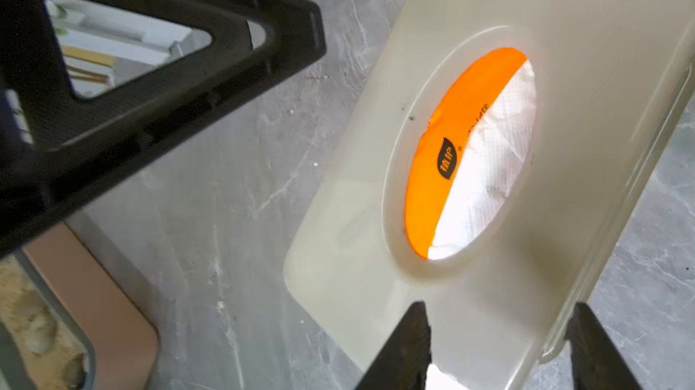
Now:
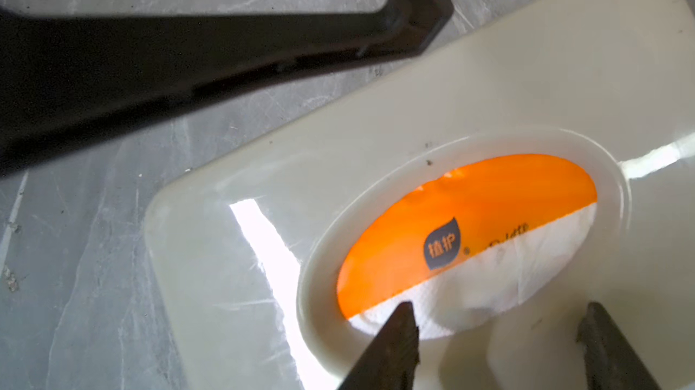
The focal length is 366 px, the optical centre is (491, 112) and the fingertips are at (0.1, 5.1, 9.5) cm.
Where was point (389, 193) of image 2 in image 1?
[405, 156]
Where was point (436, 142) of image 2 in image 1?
[408, 102]
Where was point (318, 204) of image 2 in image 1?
[371, 194]
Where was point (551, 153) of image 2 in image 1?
[481, 56]
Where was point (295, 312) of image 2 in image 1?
[398, 275]
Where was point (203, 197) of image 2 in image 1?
[320, 235]
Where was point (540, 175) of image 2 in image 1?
[481, 72]
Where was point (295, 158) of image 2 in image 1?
[346, 173]
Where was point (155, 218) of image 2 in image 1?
[303, 274]
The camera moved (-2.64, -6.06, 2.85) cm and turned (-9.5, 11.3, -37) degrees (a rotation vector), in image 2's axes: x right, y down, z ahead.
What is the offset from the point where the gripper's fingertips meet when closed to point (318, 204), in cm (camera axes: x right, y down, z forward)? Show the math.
Match in image 1: (371, 194)
Lens distortion: small
Corrected for the turn = (371, 194) rotated by (9.5, -11.3, 37) degrees = (281, 21)
Shift in y = 21 - 204 = -183 px
Pixels from centre = 21 - 112 = -91 px
Depth = (focal length × move down - pixels from centre × move ahead) / shift = (366 × (-6.06) - (-91) × 2.85) / (-183) = (-2217.96 - (-259.35)) / (-183) = -1958.61 / (-183) = 10.7 cm
Right of the camera ≈ -5.1 cm
Down from the camera ≈ 2.5 cm
From the fingertips = (right, down, depth) - fingertips = (-5.1, 2.5, 10.7) - (0.1, 5.1, 9.5) = (-5.2, -2.6, 1.2) cm
Between the fingers? no
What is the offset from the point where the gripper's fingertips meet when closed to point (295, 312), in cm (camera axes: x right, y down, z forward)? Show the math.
Match in image 1: (398, 275)
Lens distortion: small
Corrected for the turn = (398, 275) rotated by (9.5, -11.3, 37) degrees = (259, 108)
Shift in y = 108 - 312 = -204 px
Pixels from centre = 108 - 112 = -4 px
Depth = (focal length × move down - pixels from centre × move ahead) / shift = (366 × (-6.06) - (-4) × 2.85) / (-204) = (-2217.96 - (-11.4)) / (-204) = -2206.56 / (-204) = 10.8 cm
Right of the camera ≈ -5.8 cm
Down from the camera ≈ 5.5 cm
From the fingertips = (right, down, depth) - fingertips = (-5.8, 5.5, 10.8) - (0.1, 5.1, 9.5) = (-5.9, 0.4, 1.3) cm
Between the fingers? no
